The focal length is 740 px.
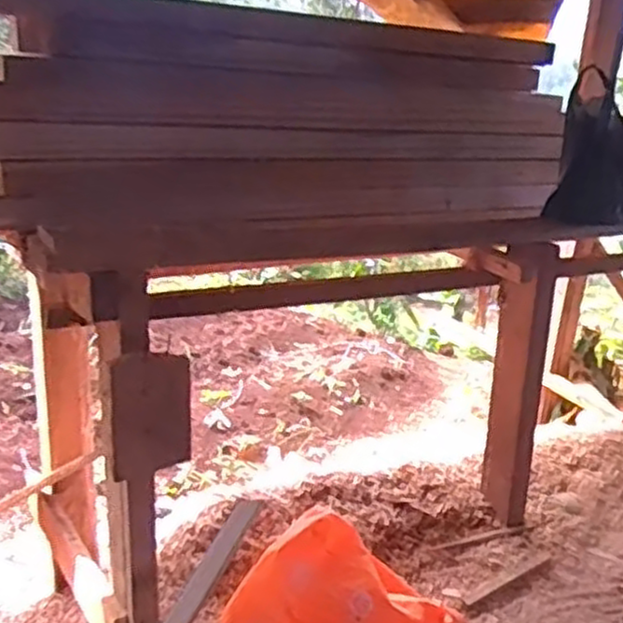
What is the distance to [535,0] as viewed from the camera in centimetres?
213.5

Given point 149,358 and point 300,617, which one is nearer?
point 149,358

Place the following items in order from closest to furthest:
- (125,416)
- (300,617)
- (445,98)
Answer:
(125,416) < (300,617) < (445,98)

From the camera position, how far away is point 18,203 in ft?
3.944

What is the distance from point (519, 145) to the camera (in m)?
1.762

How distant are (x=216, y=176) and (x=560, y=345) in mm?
1596

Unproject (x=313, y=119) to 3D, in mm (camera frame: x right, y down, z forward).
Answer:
(8, -387, 1523)

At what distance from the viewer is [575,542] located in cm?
168.3

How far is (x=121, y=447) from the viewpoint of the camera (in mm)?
1127

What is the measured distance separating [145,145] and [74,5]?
0.312m

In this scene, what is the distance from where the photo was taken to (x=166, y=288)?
123.5cm

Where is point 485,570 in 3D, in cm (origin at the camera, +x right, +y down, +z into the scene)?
(37.9, 56.5, 158.3)

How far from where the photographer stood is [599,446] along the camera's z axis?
2.014 m

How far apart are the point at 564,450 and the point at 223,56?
1344 millimetres

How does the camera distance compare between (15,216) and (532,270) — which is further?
(532,270)

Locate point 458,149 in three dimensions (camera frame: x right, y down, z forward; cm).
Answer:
(34.2, -37.5, 170.3)

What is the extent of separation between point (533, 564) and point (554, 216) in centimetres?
77.9

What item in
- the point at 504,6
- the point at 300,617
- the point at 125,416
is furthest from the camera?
the point at 504,6

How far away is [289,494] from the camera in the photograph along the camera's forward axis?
1599mm

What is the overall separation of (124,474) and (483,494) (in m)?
0.929

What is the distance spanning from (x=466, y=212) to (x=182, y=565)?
0.950m

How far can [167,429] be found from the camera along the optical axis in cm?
115.6
